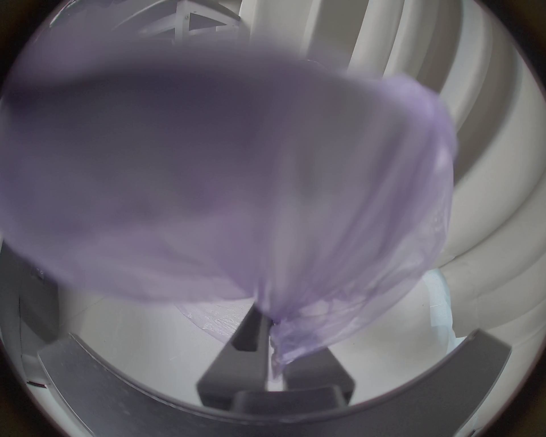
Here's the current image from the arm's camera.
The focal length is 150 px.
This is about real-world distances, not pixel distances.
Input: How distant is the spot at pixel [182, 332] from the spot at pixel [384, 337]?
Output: Roughly 12.1 in
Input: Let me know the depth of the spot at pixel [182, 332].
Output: Roughly 5.7 in
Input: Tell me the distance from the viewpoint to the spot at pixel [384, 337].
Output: Roughly 6.5 in
